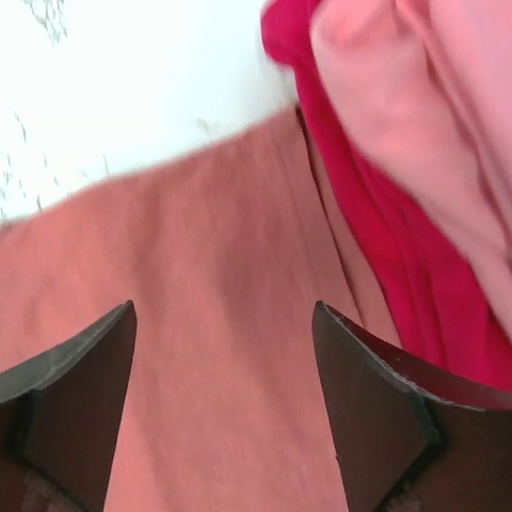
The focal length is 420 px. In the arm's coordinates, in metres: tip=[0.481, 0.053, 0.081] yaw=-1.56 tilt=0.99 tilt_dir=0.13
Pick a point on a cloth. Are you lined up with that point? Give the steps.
Cloth: at (442, 315)
Spot straight below the gripper: (248, 311)
Gap right in the image ≈ 0.079 m
Gap up in the image ≈ -0.001 m
Image right, in the arm's axes = (cos(yaw), sin(yaw)) = (cos(-1.56), sin(-1.56)) = (0.011, -1.000)
Image up, in the arm's axes = (-sin(yaw), cos(yaw)) = (1.000, 0.011)
Move = gap right * image right + gap up * image up = 0.079 * (0.011, -1.000) + (-0.001) * (1.000, 0.011) = (0.000, -0.079) m
New position = tip + move = (0.481, 0.053) + (0.000, -0.079) = (0.481, -0.026) m
Distance to move = sqrt(0.000^2 + (-0.079)^2) = 0.079 m
Lined up (within 0.02 m)? 0.079 >= 0.02, so no
